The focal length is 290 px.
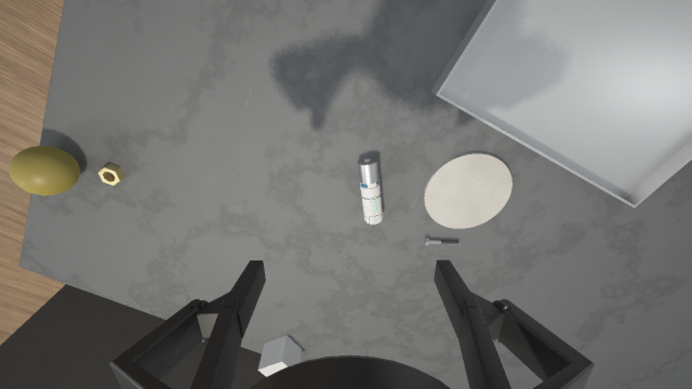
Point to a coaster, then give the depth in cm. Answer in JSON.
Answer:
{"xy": [467, 190], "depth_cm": 28.8}

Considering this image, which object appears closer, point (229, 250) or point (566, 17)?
point (566, 17)

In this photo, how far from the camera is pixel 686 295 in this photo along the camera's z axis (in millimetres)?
371

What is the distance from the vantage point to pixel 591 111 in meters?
0.251

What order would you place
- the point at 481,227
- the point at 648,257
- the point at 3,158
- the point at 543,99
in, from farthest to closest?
the point at 3,158 > the point at 648,257 > the point at 481,227 > the point at 543,99

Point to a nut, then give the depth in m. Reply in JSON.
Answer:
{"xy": [114, 171], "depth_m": 0.269}

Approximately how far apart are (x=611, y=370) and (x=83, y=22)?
0.764m

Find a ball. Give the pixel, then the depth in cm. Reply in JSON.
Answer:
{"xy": [44, 170], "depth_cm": 23.8}

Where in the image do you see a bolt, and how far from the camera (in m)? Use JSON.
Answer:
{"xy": [450, 242], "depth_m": 0.318}

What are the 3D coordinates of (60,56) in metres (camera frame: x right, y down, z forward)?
(-0.224, -0.108, 0.229)

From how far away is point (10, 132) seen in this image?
105.2cm

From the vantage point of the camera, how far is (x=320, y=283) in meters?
0.355

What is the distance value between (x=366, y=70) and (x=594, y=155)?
225 mm

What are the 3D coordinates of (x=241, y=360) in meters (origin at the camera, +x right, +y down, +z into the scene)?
(-0.213, 0.340, 0.600)

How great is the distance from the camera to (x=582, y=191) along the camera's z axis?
0.965 ft

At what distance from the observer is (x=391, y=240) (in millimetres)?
323

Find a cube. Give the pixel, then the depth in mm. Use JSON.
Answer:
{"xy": [279, 356], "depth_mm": 380}

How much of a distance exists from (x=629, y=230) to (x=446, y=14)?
309 mm

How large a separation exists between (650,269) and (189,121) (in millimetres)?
529

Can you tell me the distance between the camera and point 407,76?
9.39 inches

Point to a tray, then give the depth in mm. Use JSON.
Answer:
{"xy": [584, 85], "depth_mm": 241}

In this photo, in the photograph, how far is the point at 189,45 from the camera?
226mm
